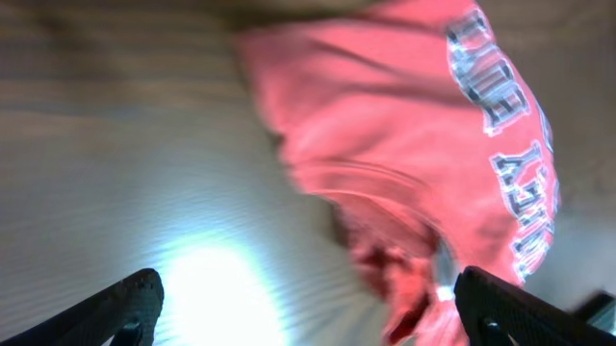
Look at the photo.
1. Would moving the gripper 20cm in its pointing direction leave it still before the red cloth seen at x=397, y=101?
No
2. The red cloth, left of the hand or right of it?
Right
